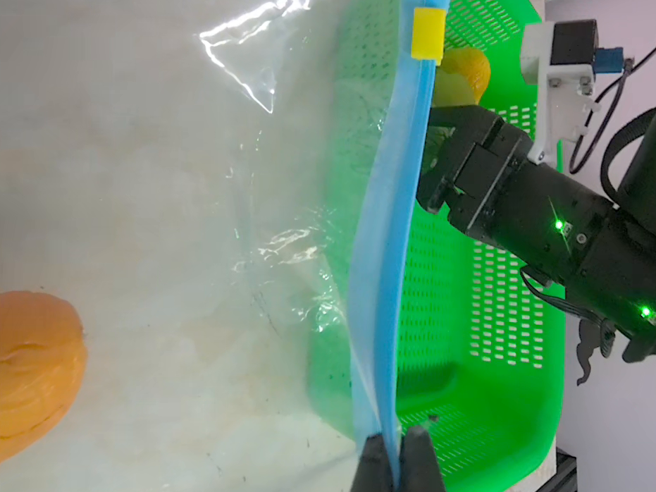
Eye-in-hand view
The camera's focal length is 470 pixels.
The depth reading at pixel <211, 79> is 28.3 centimeters.
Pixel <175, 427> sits 27.4 centimeters from the camera.
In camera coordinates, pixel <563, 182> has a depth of 25.8 centimeters.
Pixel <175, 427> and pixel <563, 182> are 24.8 centimeters apart.
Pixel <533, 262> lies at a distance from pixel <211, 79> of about 21.5 centimeters.
